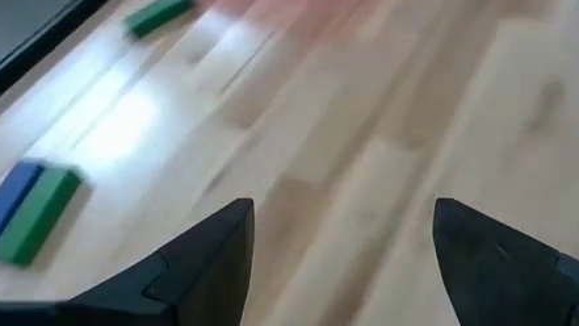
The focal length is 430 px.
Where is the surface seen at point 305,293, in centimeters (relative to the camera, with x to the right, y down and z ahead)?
(0.9, 7.3, 24.2)

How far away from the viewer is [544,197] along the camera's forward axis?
0.773 feet

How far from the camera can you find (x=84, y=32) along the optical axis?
467 mm

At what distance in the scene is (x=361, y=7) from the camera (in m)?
0.374

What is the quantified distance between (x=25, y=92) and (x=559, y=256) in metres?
0.476

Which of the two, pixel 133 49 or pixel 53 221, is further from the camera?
pixel 133 49

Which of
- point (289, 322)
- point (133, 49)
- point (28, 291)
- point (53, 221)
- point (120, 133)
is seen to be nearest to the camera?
point (289, 322)

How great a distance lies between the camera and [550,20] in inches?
12.21

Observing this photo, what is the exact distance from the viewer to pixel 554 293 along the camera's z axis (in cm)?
6.2

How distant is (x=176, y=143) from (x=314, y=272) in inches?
6.08

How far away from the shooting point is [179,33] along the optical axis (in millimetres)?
418

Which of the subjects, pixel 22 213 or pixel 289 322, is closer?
pixel 289 322

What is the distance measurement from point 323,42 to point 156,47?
167 millimetres

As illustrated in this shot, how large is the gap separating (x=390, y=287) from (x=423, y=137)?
103 mm

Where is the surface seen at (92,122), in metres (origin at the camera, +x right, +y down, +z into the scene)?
(-0.170, -0.035, 0.374)

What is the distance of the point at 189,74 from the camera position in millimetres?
379

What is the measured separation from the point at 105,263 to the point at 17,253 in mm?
62

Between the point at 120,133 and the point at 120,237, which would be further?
the point at 120,133

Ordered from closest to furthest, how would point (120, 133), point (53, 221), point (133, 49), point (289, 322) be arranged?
point (289, 322), point (53, 221), point (120, 133), point (133, 49)

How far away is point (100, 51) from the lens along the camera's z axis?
435 millimetres

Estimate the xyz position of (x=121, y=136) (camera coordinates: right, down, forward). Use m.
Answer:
(-0.137, -0.022, 0.354)

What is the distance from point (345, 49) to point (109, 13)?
0.289 meters

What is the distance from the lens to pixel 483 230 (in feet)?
0.276
